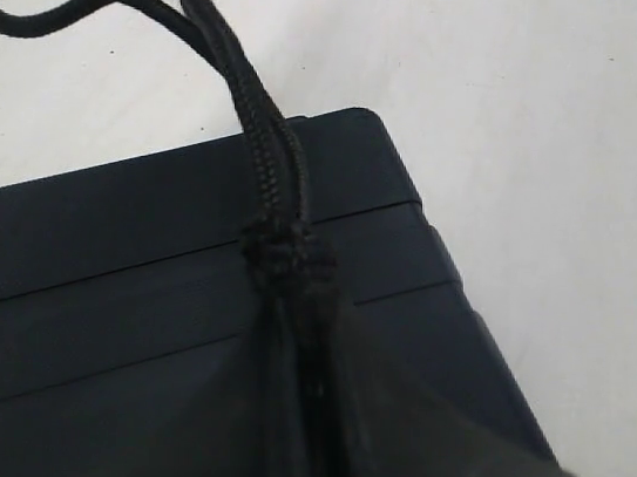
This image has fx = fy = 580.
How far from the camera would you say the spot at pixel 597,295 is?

274 millimeters

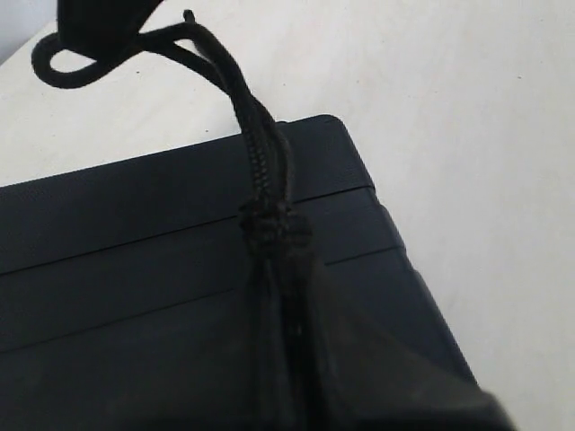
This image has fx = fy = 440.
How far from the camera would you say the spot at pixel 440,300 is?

256 millimeters

